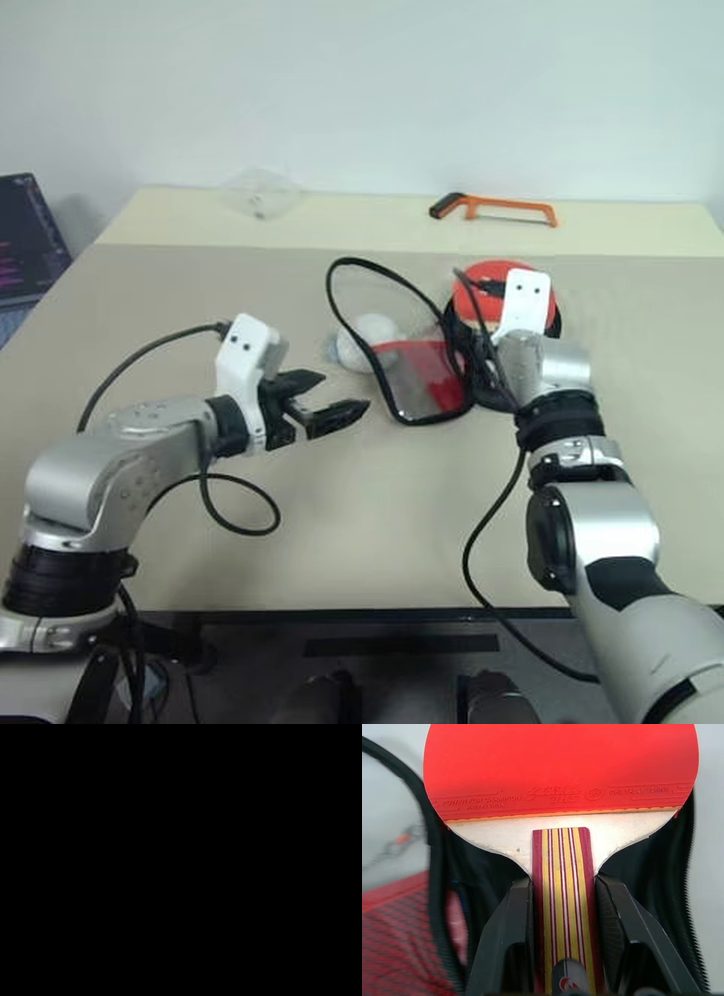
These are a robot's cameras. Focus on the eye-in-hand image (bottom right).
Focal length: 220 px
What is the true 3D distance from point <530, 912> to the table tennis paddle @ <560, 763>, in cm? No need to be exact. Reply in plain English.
A string stretched from point <530, 912> to the table tennis paddle @ <560, 763> would measure 7 cm.

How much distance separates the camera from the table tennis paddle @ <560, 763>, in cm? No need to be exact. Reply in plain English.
From where the picture was taken, the table tennis paddle @ <560, 763> is about 10 cm away.

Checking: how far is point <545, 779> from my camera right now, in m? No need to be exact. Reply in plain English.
In camera coordinates, point <545, 779> has a depth of 0.10 m.

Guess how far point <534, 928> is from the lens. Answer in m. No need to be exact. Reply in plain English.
The estimated depth of point <534, 928> from the camera is 0.08 m.

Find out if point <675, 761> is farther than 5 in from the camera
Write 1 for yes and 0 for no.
0

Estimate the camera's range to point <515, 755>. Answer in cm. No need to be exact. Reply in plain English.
Seen from the camera, point <515, 755> lies at a depth of 10 cm.

